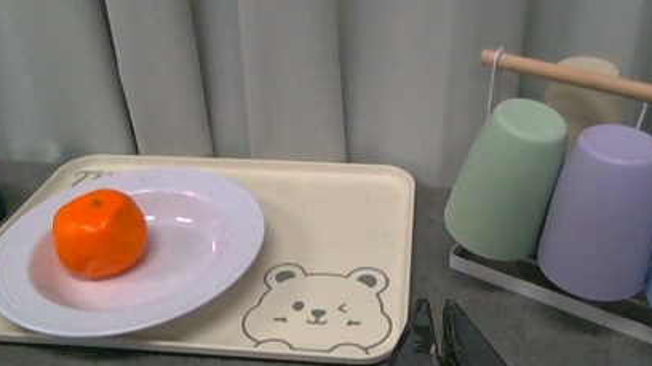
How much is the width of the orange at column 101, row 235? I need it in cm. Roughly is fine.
7

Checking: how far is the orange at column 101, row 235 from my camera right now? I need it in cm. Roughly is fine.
51

